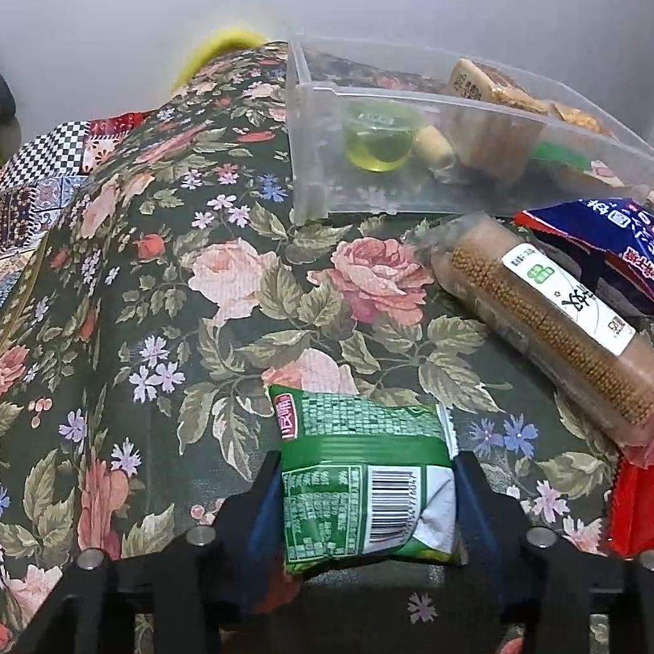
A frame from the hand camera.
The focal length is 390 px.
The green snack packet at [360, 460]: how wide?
Best guess: 4.8 cm.

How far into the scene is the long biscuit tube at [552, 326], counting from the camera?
About 13.5 cm.

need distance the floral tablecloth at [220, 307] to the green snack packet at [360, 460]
My estimate is 9.7 cm.

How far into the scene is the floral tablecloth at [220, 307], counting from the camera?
The camera is 15.8 cm from the floral tablecloth at [220, 307].

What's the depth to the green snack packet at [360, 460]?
Estimated at 10.1 cm.

